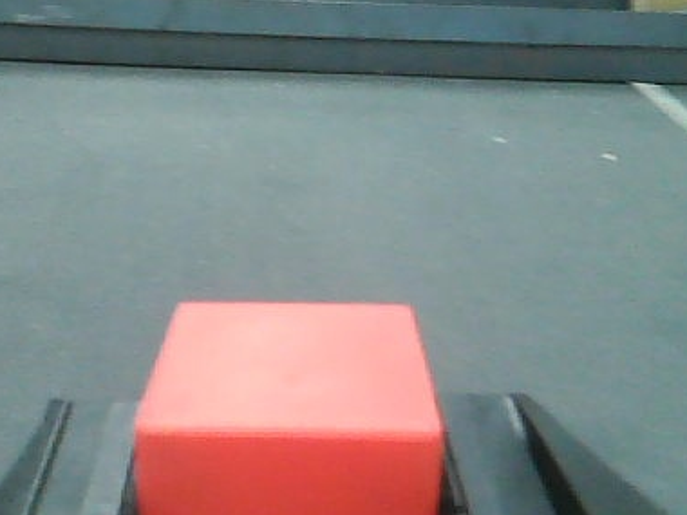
distance the magnetic block near x=291, y=496 to the spot at x=165, y=221:
57.1 cm
the magnetic block near x=291, y=496 z distance from camera:
9.8 cm
the spot at x=434, y=58–the spot at x=308, y=46 distance:
13.9 cm
the spot at x=434, y=58 camera distance:
97.6 cm
